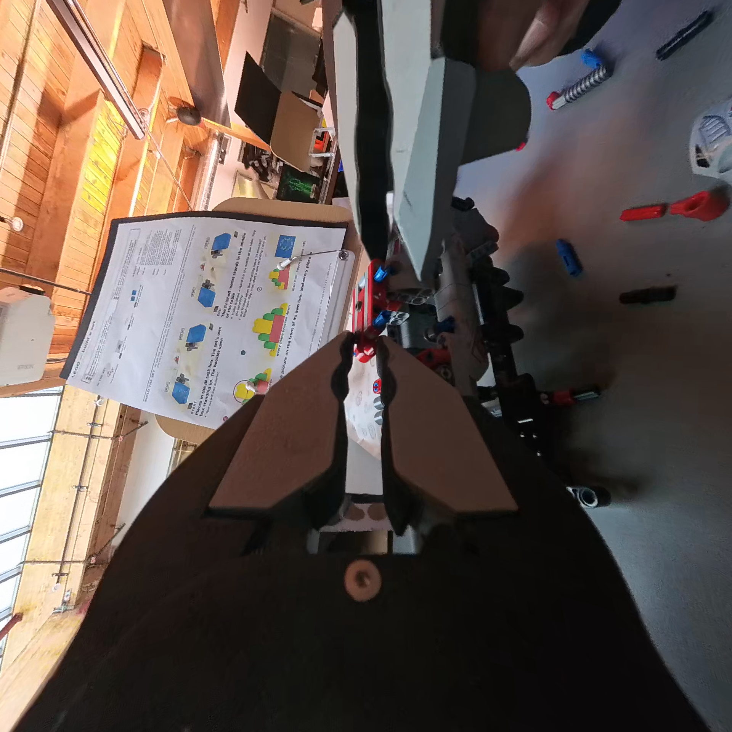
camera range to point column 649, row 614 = 3.9 inches
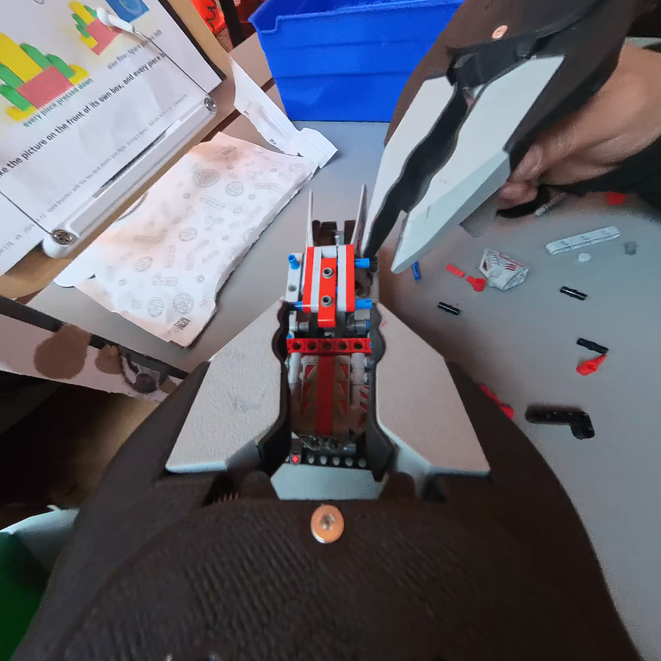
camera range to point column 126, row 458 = 2.5 inches
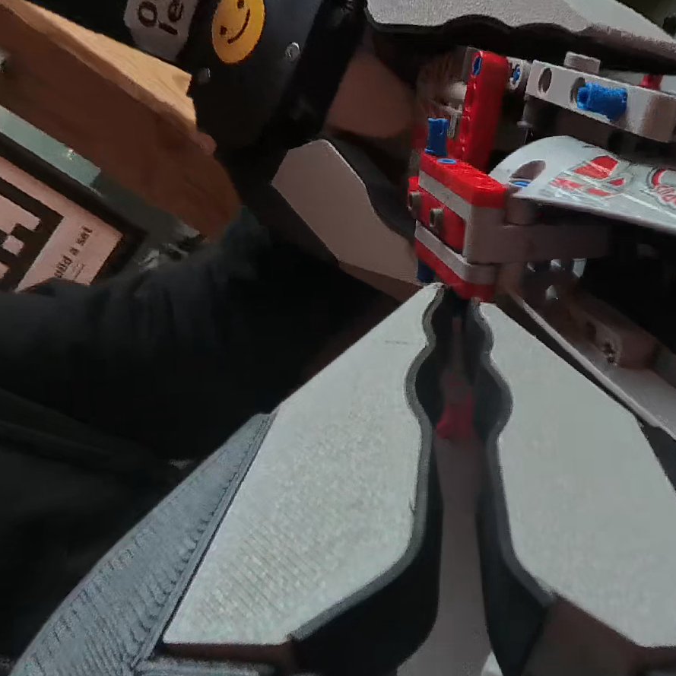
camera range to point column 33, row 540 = 15.0 inches
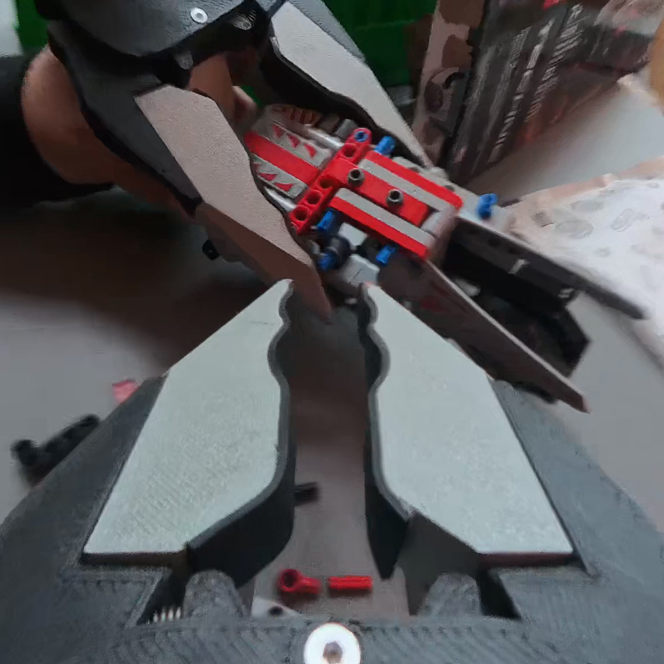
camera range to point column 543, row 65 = 11.3 inches
